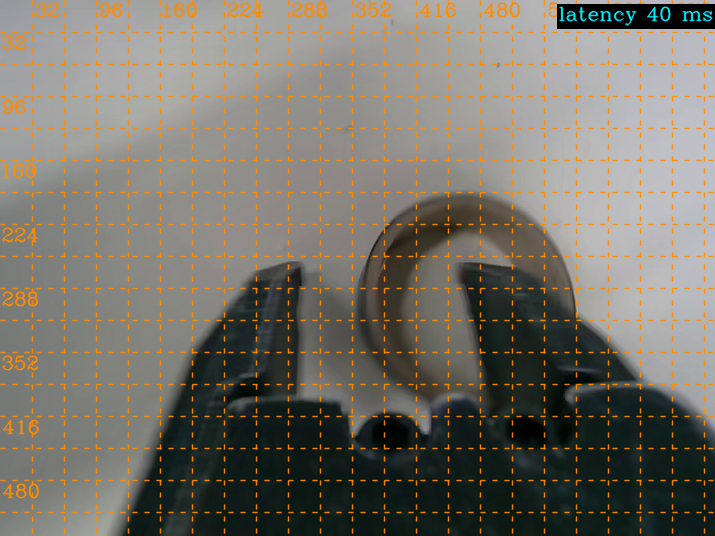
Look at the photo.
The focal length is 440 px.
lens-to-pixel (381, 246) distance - 115 mm
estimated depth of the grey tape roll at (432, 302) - 117 mm
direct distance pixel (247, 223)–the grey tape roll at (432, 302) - 53 mm
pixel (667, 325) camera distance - 122 mm
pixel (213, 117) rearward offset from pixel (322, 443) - 67 mm
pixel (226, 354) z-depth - 68 mm
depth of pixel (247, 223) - 116 mm
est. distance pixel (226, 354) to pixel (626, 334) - 107 mm
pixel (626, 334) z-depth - 119 mm
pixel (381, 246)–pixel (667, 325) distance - 83 mm
